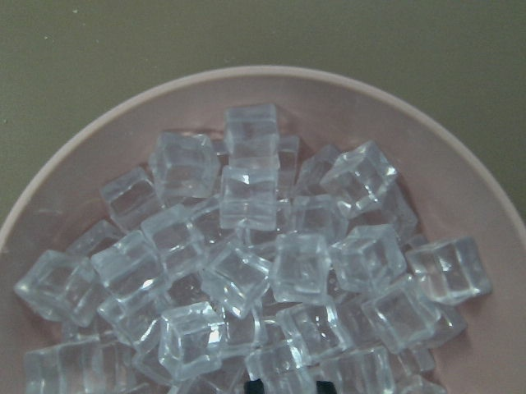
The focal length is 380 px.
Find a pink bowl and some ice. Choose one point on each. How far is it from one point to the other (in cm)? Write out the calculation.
Pink bowl: at (457, 199), depth ≈ 15.7 cm
Ice: at (446, 266), depth ≈ 16.0 cm
Offset across the image ≈ 2.8 cm
Depth offset = 16.0 - 15.7 = 0.3 cm
Total distance = √(offset across the image² + depth offset²) = √(2.8² + 0.3²) = 2.8 cm
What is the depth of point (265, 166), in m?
0.164
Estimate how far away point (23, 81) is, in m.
0.242
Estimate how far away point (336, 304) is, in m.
0.167
